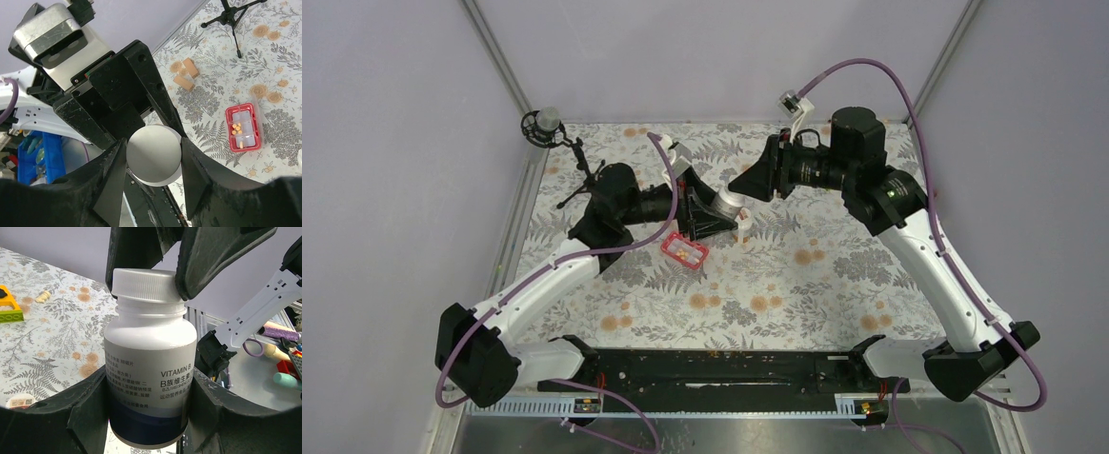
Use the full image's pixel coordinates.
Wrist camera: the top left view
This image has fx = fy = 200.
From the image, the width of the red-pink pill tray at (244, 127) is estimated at 66 mm.
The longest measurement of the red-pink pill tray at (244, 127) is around 113 mm.
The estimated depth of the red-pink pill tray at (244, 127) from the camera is 488 mm.
